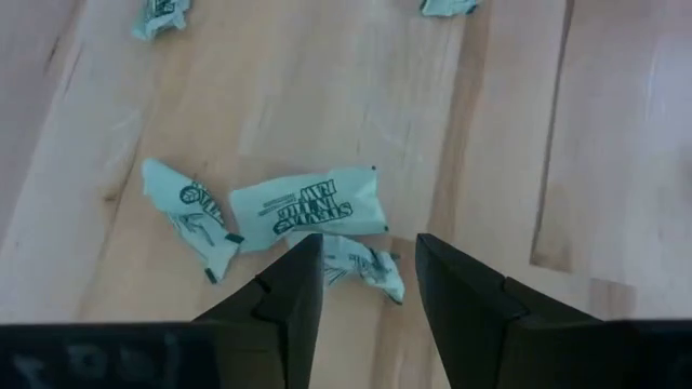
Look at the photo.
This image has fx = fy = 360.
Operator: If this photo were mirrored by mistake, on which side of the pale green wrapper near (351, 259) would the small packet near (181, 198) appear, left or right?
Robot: Right
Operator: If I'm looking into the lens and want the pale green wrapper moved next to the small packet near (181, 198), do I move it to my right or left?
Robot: Right
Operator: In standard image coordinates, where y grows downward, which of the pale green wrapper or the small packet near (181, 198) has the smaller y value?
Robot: The small packet
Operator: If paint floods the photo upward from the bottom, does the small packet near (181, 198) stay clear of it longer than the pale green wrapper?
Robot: Yes
